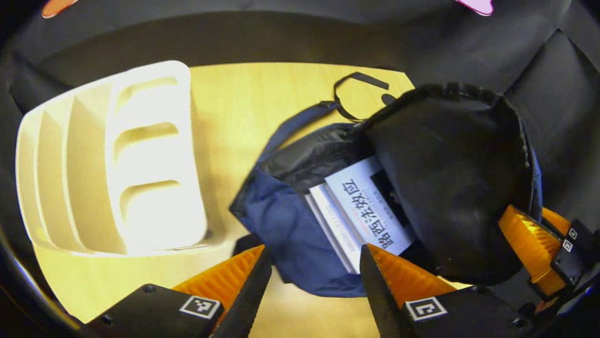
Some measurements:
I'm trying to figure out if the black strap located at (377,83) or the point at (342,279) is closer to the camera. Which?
The point at (342,279) is in front.
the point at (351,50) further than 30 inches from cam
no
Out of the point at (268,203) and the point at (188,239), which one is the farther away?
The point at (268,203) is farther.
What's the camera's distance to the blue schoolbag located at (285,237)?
Approximately 11.1 inches.
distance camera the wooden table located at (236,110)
Somewhere near 16.2 inches.
